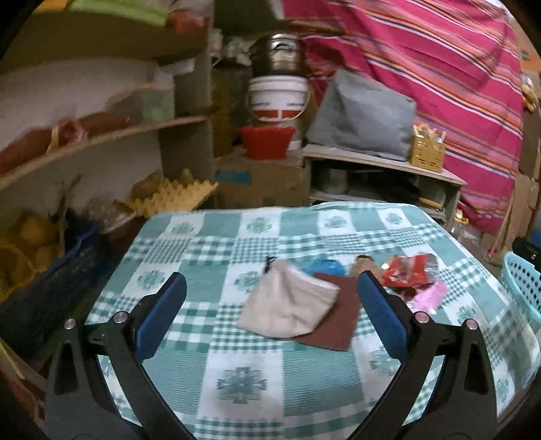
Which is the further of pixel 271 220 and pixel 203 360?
pixel 271 220

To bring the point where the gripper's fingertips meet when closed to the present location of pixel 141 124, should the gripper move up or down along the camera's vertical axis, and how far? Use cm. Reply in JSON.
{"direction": "up", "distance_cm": 30.1}

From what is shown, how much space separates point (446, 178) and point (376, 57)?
740 millimetres

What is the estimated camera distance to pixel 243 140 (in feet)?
2.645

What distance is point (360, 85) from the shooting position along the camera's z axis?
724mm

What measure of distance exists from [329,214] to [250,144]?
488mm

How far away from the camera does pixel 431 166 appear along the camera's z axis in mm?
679

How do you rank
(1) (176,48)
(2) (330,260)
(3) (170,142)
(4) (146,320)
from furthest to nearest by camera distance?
(3) (170,142)
(1) (176,48)
(2) (330,260)
(4) (146,320)

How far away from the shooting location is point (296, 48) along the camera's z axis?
747 millimetres

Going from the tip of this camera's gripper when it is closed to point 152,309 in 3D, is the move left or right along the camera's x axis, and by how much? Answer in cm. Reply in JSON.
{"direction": "left", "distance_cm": 4.8}

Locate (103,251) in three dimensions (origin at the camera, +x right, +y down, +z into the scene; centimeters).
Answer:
(-37.7, 8.1, 35.4)

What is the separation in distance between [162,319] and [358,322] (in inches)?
8.99

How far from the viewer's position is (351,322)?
0.192 metres

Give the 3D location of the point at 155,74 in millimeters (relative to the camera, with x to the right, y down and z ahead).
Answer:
(-437, -534, 566)

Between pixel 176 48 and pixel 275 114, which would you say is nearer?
pixel 176 48

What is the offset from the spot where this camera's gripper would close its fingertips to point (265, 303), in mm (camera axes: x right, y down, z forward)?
(-5, 60, 81)

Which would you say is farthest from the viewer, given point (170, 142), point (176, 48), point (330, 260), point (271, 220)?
point (170, 142)

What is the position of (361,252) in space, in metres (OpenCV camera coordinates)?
(0.161, 0.066, 0.344)

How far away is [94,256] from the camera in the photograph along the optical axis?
33.0cm

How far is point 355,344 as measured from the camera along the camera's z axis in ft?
0.627

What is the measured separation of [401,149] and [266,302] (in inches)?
34.20

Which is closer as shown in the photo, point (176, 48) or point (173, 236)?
point (173, 236)

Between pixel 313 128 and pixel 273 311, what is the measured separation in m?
0.938

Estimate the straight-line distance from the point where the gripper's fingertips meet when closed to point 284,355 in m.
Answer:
0.128

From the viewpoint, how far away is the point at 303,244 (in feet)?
1.214

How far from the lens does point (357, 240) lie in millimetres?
378

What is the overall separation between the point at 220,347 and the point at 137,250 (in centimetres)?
25.7
